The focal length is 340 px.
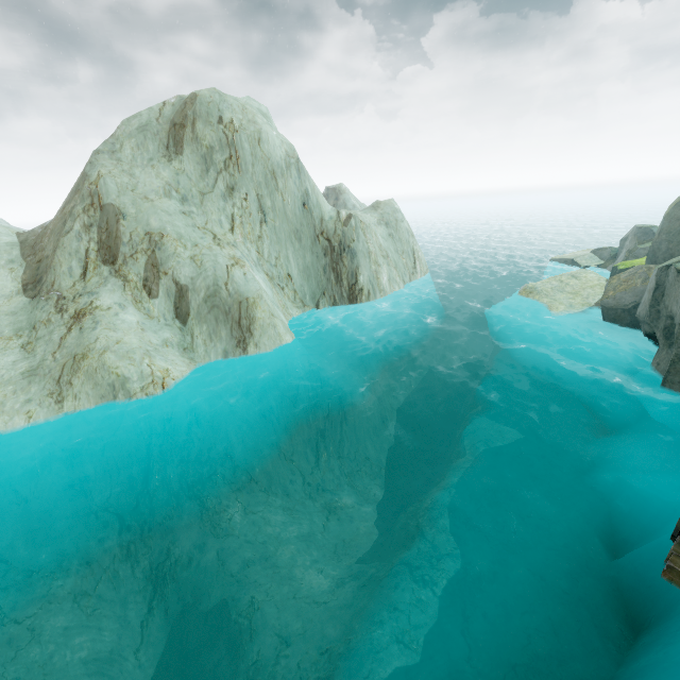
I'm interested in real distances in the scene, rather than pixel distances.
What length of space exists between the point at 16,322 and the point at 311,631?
1790 centimetres

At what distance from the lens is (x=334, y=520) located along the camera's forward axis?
16750 mm

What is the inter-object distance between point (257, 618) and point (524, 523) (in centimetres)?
962

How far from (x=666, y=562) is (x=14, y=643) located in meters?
17.5

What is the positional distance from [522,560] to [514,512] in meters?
1.83

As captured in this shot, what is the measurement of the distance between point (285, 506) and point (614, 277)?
70.6 feet

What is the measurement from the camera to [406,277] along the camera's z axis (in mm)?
28391

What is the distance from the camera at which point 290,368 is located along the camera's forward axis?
61.1 ft

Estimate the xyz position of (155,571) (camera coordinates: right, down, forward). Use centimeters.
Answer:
(-704, 883, 1299)

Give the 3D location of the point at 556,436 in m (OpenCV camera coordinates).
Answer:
(10.10, 4.49, 15.88)

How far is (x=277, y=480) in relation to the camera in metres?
16.6

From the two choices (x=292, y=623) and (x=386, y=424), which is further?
(x=386, y=424)

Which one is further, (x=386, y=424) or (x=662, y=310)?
(x=386, y=424)

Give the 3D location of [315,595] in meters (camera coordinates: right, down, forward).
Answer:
(-0.87, 8.95, 11.91)

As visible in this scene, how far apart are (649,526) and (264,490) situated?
14.2 meters

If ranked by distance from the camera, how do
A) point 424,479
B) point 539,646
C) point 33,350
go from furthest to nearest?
point 424,479 → point 33,350 → point 539,646

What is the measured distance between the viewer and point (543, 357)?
19.9m

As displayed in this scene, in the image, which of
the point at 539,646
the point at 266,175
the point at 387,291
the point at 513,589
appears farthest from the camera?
the point at 387,291

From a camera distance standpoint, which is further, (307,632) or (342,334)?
(342,334)

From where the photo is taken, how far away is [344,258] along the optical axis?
23891 mm

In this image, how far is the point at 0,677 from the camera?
9828mm

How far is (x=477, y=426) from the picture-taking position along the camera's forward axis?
16.9m

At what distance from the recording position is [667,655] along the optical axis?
22.2 ft
